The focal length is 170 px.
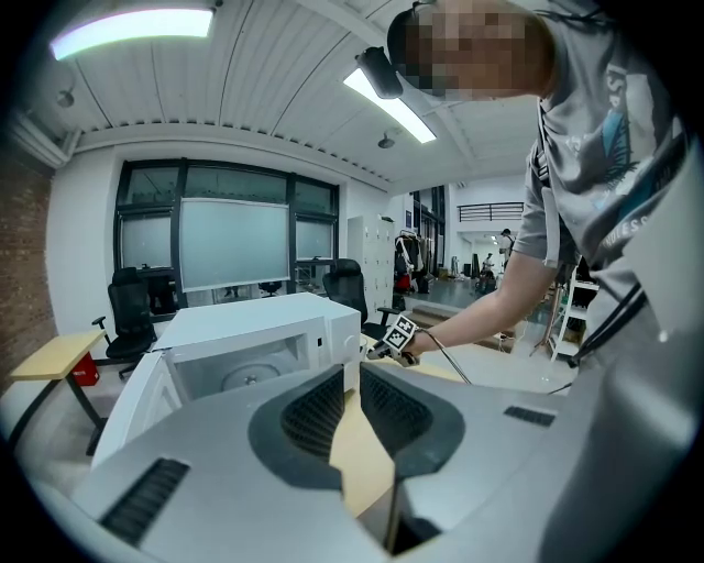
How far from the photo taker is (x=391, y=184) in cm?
326.8

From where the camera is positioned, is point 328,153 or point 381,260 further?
point 381,260

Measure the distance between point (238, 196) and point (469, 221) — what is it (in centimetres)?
651.7

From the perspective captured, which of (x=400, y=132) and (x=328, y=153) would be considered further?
(x=328, y=153)

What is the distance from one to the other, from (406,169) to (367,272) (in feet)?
6.80

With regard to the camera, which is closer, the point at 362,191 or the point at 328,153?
the point at 328,153

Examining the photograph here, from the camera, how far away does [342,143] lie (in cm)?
194.5

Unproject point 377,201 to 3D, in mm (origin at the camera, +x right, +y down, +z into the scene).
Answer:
(532, -1858, 3556)

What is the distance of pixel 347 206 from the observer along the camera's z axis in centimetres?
295.1

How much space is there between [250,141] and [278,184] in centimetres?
87.6

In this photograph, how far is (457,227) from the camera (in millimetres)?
5147

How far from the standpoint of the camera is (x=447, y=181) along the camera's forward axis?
8.441 feet

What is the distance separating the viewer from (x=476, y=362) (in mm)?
1727

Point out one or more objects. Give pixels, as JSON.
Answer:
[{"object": "microwave", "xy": [248, 337]}]

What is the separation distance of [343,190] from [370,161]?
0.76 meters

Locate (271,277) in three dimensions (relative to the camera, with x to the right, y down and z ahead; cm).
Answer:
(-136.3, -8.1, 253.8)

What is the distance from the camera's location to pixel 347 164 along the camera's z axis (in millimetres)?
2497

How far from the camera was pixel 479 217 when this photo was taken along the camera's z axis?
467.2 centimetres
